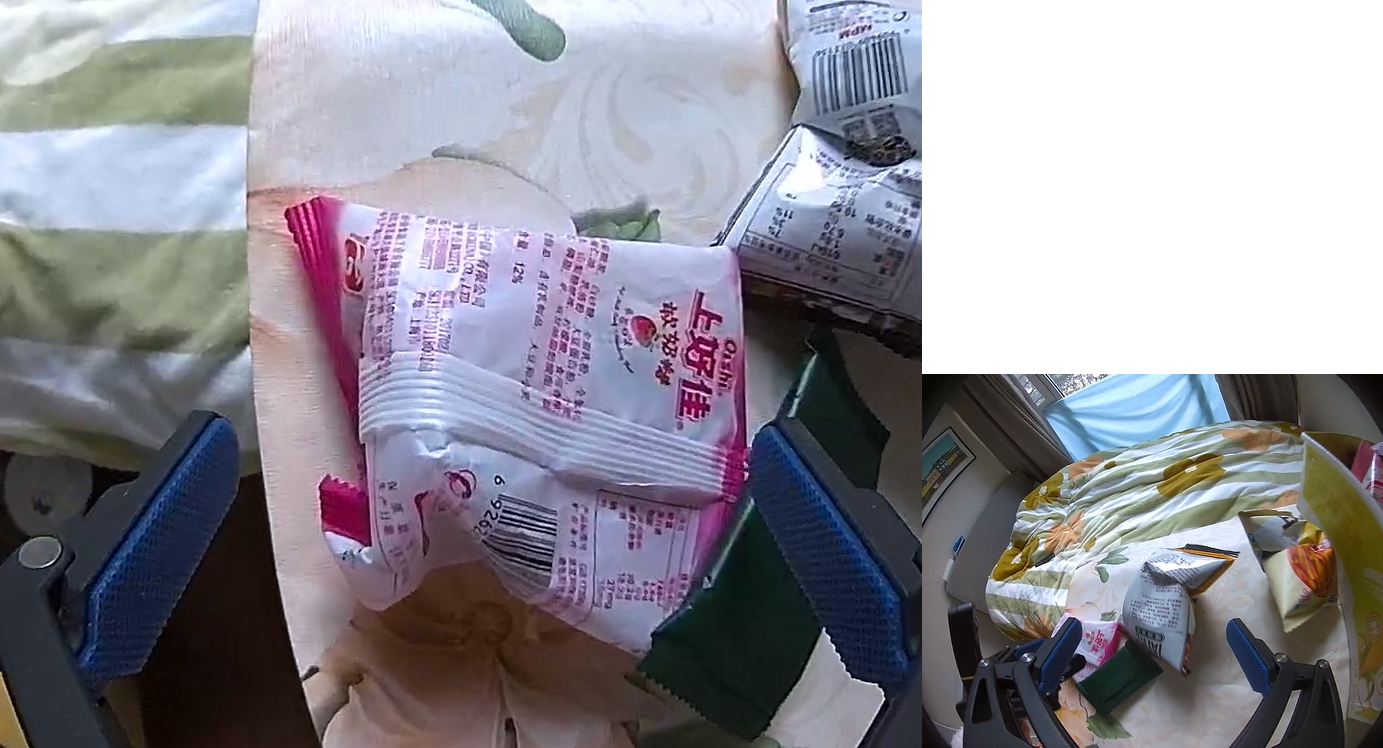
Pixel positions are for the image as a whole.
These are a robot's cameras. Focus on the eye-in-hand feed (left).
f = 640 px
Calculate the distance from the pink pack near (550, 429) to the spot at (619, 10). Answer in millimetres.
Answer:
Best guess: 141 mm.
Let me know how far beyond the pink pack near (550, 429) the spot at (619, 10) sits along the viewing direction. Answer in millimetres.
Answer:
The spot at (619, 10) sits 60 mm further back.
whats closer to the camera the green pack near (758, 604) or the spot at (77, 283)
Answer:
That's the green pack near (758, 604).
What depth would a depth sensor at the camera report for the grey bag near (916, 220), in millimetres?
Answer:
I'd estimate 120 mm.
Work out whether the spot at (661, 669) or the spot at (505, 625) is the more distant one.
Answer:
The spot at (505, 625), I'd say.
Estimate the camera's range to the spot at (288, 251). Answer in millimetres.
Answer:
Estimated at 145 mm.
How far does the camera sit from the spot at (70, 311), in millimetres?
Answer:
Its depth is about 336 mm.
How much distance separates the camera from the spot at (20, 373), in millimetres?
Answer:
It's about 345 mm away.
